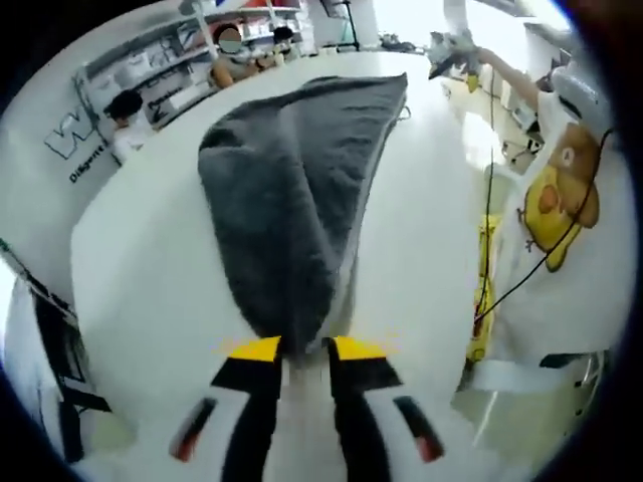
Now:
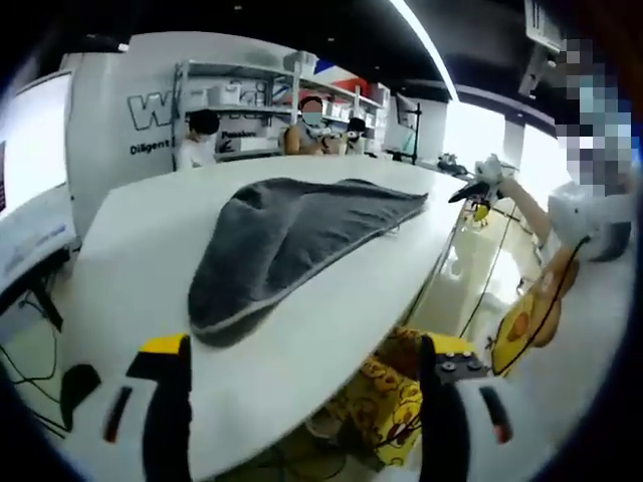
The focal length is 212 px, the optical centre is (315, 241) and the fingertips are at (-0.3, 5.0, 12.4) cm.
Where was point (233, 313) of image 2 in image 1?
[327, 310]
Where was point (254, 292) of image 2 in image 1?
[326, 258]
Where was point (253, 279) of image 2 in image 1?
[313, 239]
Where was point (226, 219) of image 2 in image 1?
[213, 177]
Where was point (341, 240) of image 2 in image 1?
[363, 143]
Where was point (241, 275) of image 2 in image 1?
[296, 243]
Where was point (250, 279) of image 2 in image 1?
[309, 241]
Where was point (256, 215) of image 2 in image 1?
[249, 153]
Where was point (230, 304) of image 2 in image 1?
[313, 299]
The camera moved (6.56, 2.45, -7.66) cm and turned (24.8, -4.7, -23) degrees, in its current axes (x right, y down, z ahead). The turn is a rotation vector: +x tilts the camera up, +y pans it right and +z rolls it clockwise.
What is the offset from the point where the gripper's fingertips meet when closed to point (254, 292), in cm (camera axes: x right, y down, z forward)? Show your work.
Match in image 1: (326, 258)
Lens distortion: small
Without the rotation = (326, 258) rotated by (-24.8, 4.7, 23) degrees = (317, 366)
Parallax in y = 366 − 292 = 74 px
Pixels from centre = 366 − 241 = 125 px
Depth = (focal length × move down − pixels from centre × move ahead) ÷ parallax = (212 × 2.45 − 125 × (-7.66)) ÷ 74 = (519.4 − (-957.5)) ÷ 74 = 1476.9 ÷ 74 = 20.0 cm
Right of the camera ≈ -6.0 cm
Down from the camera ≈ 5.1 cm
From the fingertips = (right, down, depth) − fingertips = (-6.0, 5.1, 20.0) − (-0.3, 5.0, 12.4) = (-5.7, 0.1, 7.6) cm
Between the fingers? no
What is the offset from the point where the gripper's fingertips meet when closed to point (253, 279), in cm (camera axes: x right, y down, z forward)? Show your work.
Match in image 1: (313, 239)
Lens distortion: small
Without the rotation = (313, 239) rotated by (-24.8, 4.7, 23) degrees = (312, 337)
Parallax in x = 312 − 253 = 59 px
Pixels from centre = 312 − 315 = -3 px
Depth = (focal length × move right − pixels from centre × move ahead) ÷ parallax = (212 × 6.56 − (-3) × (-7.66)) ÷ 59 = (1390.72 − 22.98) ÷ 59 = 1367.74 ÷ 59 = 23.2 cm
Right of the camera ≈ -7.0 cm
Down from the camera ≈ 4.3 cm
From the fingertips = (right, down, depth) − fingertips = (-7.0, 4.3, 23.2) − (-0.3, 5.0, 12.4) = (-6.7, -0.7, 10.8) cm
Between the fingers? no
